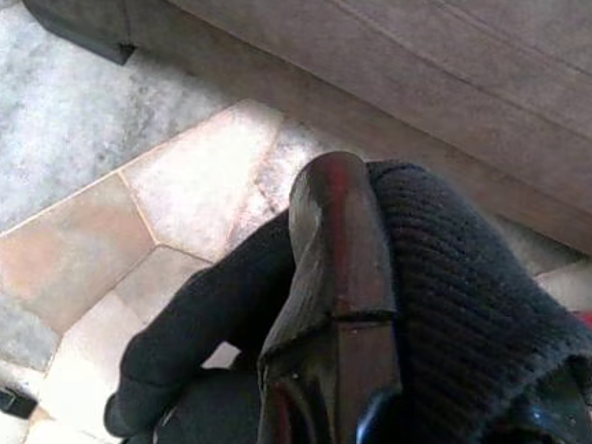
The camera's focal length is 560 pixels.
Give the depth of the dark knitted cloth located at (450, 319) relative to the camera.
62 mm

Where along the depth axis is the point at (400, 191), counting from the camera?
83 mm

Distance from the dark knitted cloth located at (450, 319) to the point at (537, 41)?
403 mm

